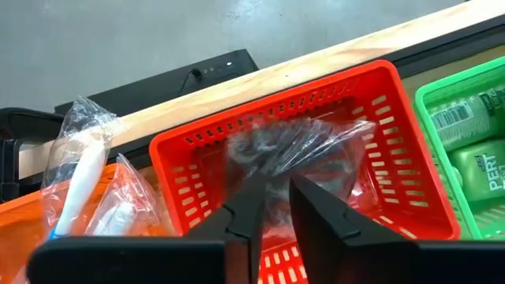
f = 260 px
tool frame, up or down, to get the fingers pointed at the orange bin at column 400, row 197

down

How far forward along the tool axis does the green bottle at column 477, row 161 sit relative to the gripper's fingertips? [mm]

64 millimeters

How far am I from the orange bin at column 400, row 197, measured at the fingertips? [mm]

108 millimeters

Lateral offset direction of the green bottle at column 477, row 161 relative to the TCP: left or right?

right

